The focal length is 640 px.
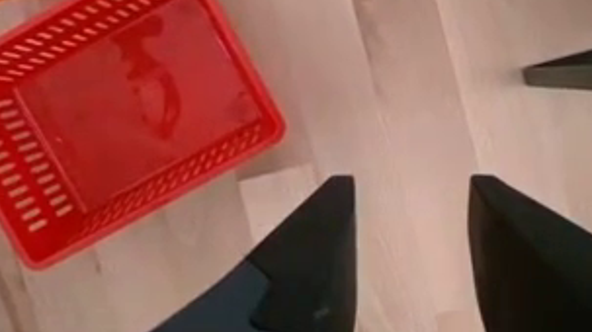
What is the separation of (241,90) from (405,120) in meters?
0.097

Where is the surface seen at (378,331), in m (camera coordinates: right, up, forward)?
(0.051, -0.099, 0.397)

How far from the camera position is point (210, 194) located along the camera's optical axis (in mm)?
388

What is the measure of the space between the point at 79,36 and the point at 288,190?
14.6 centimetres

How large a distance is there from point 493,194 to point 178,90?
0.302 meters

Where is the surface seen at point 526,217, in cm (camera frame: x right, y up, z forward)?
(3.1, -0.7, 8.4)

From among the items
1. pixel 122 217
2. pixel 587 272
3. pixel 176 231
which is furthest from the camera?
pixel 176 231

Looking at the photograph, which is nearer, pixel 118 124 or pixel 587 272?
pixel 587 272

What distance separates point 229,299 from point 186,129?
320mm

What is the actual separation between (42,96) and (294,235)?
1.108 ft

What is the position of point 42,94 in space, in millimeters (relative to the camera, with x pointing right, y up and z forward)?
(-147, 42, 381)

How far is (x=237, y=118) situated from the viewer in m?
0.376

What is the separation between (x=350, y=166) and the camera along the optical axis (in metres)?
0.380

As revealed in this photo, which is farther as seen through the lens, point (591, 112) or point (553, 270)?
point (591, 112)

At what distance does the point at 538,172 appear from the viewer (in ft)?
1.228

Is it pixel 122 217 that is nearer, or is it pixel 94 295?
pixel 122 217

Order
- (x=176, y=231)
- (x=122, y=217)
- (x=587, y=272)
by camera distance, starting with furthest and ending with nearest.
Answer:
(x=176, y=231) > (x=122, y=217) > (x=587, y=272)

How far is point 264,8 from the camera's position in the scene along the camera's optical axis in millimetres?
366

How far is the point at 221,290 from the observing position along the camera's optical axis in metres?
0.069

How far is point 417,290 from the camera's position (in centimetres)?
39.2

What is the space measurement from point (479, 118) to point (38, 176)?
0.255 m

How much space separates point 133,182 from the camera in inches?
15.23

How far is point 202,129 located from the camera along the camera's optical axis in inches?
14.91
